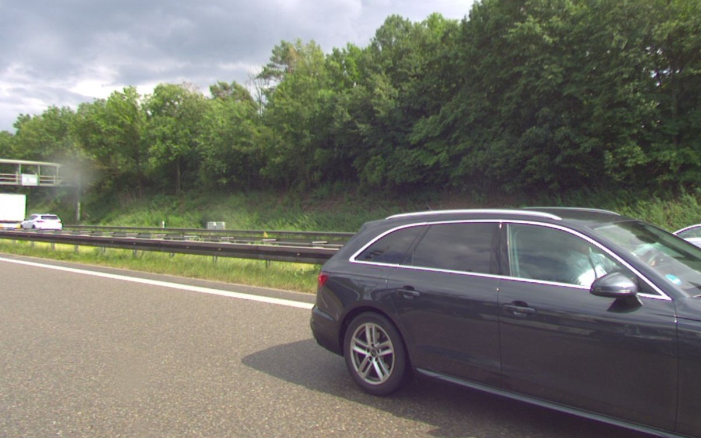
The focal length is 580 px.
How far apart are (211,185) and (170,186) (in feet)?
61.2

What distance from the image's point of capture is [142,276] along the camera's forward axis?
46.0ft

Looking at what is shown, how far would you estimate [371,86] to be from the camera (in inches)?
1872

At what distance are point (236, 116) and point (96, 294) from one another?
52.0 meters

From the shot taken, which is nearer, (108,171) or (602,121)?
(602,121)

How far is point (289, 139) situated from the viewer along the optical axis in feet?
182

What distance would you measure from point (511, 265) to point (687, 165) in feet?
110

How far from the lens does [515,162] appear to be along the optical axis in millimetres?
36313

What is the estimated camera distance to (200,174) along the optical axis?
69936mm

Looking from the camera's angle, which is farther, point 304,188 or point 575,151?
point 304,188

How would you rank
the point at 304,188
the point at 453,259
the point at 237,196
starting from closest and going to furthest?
the point at 453,259, the point at 304,188, the point at 237,196

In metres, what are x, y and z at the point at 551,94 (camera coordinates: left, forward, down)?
(-12.09, 34.10, -7.29)

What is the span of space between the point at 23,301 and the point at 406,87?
131 ft

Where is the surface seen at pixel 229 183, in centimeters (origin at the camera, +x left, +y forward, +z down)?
(1254, 6131, -364)

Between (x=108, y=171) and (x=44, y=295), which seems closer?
(x=44, y=295)

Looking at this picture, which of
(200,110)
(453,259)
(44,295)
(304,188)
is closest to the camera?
(453,259)

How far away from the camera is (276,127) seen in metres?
58.9

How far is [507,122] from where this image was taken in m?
39.7

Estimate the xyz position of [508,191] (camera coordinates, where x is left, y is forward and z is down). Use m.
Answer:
(-10.16, 36.78, -1.70)

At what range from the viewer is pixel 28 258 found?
19771 millimetres

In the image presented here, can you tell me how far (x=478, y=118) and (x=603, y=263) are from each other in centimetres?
3700

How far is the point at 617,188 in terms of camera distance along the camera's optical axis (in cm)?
3357

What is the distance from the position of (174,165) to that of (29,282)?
64699mm
